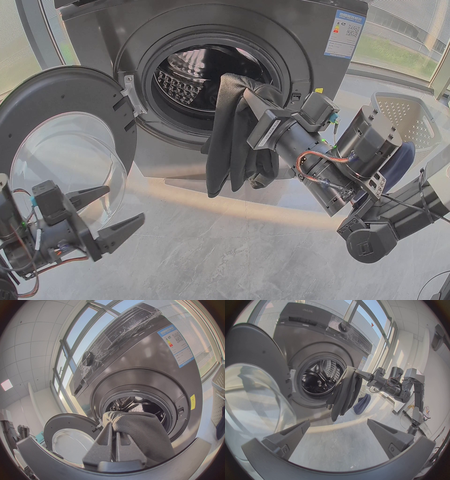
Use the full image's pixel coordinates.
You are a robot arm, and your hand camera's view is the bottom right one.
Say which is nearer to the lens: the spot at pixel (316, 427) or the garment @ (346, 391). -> The garment @ (346, 391) sits closer.
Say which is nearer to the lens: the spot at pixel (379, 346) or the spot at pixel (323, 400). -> The spot at pixel (323, 400) sits closer.
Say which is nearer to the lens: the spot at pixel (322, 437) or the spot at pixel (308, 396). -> The spot at pixel (308, 396) sits closer.
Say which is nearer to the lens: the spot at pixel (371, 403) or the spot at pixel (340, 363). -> The spot at pixel (340, 363) sits closer.
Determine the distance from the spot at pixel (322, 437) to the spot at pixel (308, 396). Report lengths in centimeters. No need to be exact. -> Around 42 centimeters, point to point.
